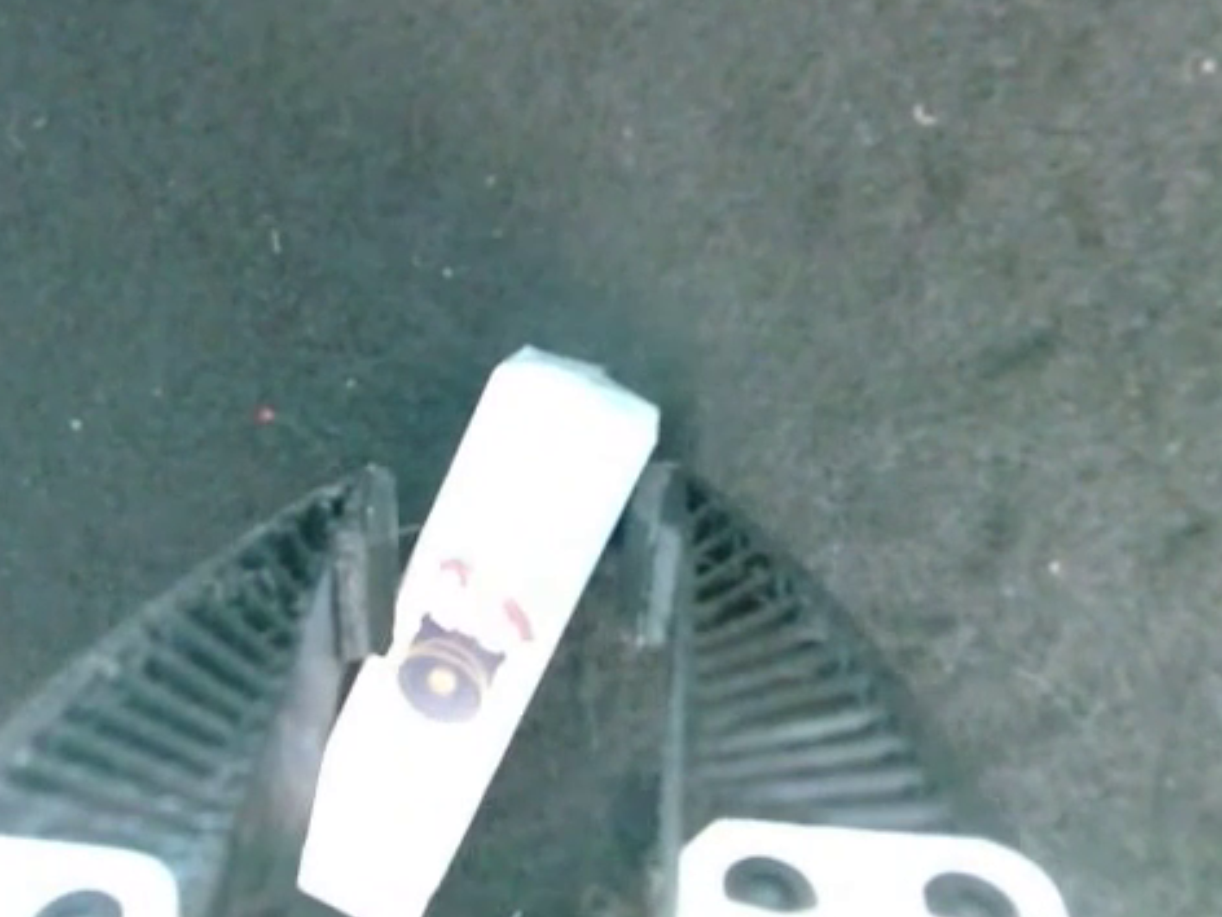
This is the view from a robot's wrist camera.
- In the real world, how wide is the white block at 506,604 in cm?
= 1.7
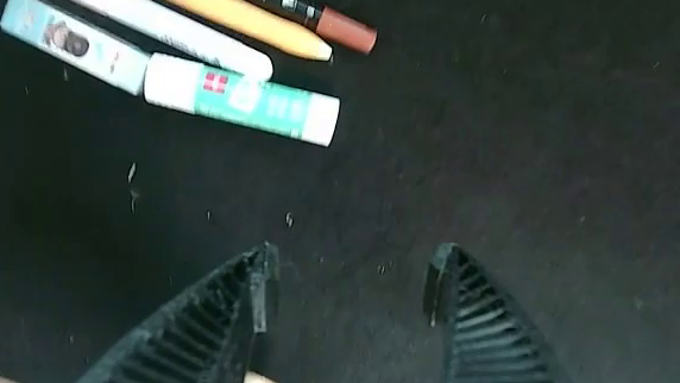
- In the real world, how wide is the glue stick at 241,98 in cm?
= 2.0
